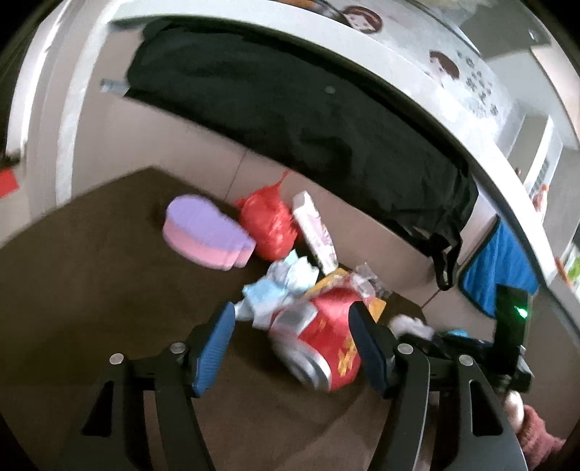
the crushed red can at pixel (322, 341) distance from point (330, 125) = 0.257m
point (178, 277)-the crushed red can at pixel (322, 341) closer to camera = the crushed red can at pixel (322, 341)
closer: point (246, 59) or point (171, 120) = point (246, 59)
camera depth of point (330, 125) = 0.263m
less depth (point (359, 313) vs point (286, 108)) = point (359, 313)
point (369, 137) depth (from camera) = 0.267m
